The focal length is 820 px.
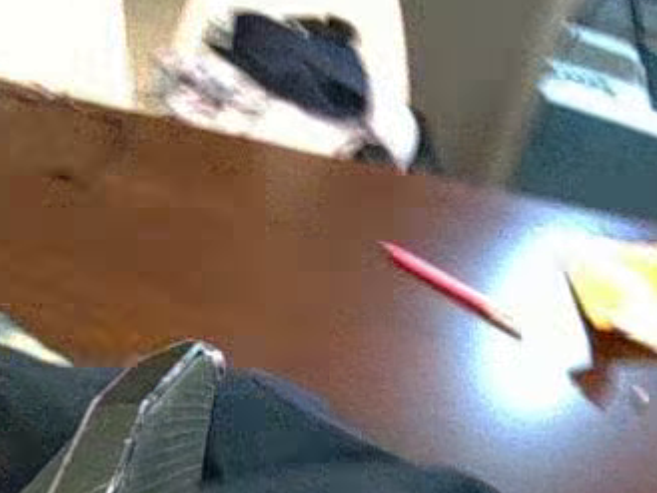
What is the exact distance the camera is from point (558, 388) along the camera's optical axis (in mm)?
568

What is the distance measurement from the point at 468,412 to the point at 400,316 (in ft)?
0.324

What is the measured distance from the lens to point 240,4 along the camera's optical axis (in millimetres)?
1116

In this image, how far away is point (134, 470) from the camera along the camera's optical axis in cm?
8.2

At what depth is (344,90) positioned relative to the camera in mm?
1017

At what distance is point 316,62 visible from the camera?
3.318 feet

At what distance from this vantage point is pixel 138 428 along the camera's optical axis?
0.281 ft

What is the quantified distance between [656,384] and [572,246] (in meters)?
0.171

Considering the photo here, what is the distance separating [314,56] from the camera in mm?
1019

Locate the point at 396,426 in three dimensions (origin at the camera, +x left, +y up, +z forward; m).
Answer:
(-0.043, -0.114, 0.511)

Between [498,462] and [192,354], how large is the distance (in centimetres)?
43.1

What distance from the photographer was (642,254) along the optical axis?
0.730 meters

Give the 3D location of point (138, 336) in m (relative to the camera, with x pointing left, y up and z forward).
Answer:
(0.121, -0.058, 0.531)

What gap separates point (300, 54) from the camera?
3.325ft

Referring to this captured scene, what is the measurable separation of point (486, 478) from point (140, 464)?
1.431 ft

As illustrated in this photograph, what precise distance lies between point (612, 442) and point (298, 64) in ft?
2.061

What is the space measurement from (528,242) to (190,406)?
2.125ft

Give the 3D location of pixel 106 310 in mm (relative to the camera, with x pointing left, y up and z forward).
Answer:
(145, -42, 546)
